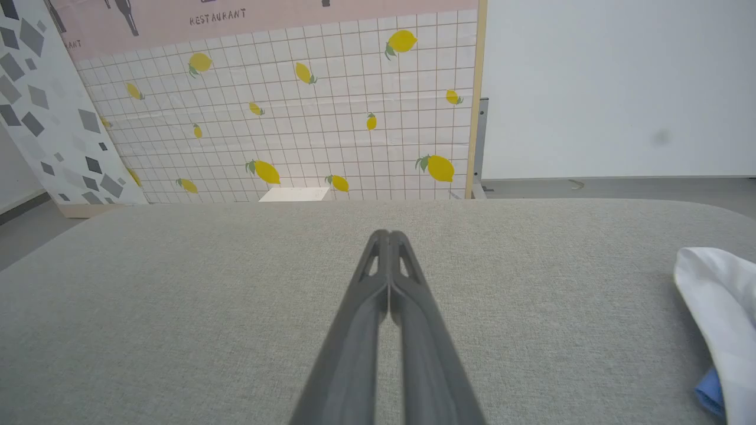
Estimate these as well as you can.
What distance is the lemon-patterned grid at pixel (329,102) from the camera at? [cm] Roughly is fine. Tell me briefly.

86 cm from the camera.

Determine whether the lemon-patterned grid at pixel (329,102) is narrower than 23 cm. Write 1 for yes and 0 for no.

0

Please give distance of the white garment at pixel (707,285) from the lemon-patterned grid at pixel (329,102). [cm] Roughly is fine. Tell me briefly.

approx 85 cm

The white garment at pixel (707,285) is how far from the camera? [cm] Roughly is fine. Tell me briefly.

21 cm.

